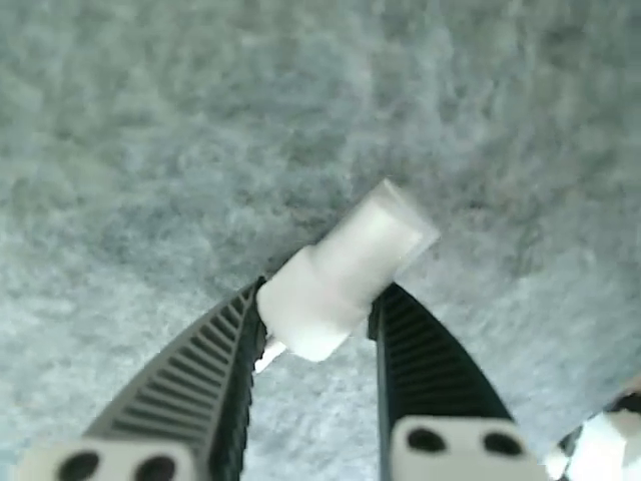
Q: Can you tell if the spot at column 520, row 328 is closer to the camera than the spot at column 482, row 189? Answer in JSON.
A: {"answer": false}
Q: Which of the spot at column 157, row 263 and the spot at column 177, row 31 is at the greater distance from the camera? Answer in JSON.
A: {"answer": "spot at column 157, row 263"}
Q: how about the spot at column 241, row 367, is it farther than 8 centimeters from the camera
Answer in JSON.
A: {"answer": true}
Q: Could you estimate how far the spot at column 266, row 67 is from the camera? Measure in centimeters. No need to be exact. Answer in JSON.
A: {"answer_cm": 9}
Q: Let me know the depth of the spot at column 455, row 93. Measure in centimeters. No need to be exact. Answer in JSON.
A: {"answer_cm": 10}
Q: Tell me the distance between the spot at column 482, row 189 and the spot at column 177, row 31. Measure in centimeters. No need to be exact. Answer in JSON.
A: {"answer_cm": 8}
